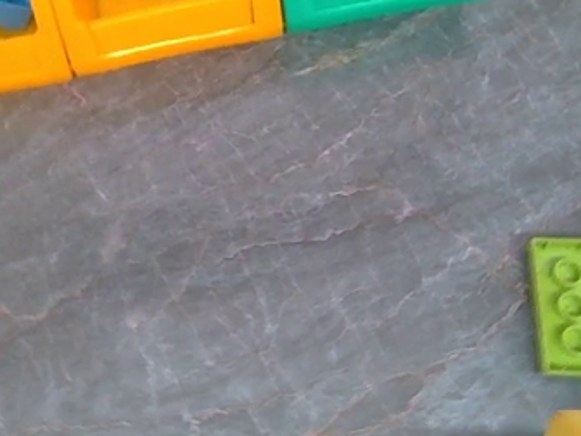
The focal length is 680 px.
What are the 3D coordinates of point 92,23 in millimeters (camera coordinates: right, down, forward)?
(-108, -106, 358)

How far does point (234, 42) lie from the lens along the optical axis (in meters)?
0.373

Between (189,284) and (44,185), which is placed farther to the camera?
(44,185)

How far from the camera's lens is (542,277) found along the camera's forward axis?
1.101ft

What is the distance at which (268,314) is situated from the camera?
34.4cm

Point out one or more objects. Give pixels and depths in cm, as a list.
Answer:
- table (191, 258): 35.6 cm

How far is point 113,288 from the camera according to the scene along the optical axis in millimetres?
351

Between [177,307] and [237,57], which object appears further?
[237,57]

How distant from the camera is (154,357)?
0.338 meters

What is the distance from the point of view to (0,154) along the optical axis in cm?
38.3

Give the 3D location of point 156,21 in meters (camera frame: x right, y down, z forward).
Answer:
(-0.073, -0.107, 0.361)

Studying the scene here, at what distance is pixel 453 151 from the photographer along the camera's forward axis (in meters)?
0.374

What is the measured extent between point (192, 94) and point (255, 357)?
0.515 ft

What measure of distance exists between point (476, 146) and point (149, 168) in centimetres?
17.8

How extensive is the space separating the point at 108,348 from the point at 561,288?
0.222 m

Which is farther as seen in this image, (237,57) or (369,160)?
(237,57)

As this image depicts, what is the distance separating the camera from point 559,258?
342 mm

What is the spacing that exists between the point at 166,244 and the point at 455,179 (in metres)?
0.156
